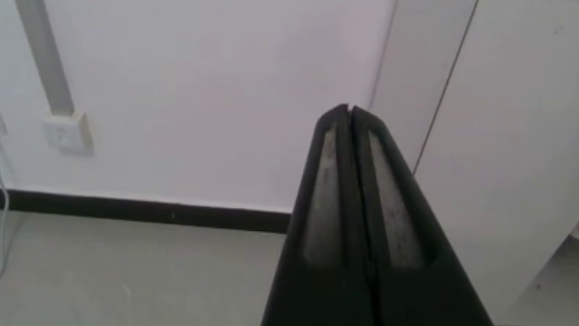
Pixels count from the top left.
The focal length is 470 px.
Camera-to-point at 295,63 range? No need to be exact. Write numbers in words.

seven hundred sixty millimetres

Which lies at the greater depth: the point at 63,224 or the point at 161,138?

the point at 63,224

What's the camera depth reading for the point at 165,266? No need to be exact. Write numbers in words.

nine hundred eighty-six millimetres

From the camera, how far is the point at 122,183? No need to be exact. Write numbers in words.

nine hundred seventy-eight millimetres

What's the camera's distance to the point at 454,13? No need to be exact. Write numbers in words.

four hundred thirty millimetres

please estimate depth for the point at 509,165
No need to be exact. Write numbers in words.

five hundred twenty-four millimetres

